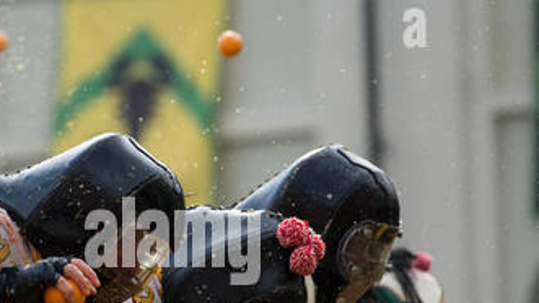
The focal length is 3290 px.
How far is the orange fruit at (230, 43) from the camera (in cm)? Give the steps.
Opposite edges: (229, 29), (229, 57)
Real span ≈ 16.5 cm
Span in pixels = 57 − 29 = 28 px
Depth = focal length × real span / span in pixels = 3290 × 16.5 / 28 = 1938.8 cm
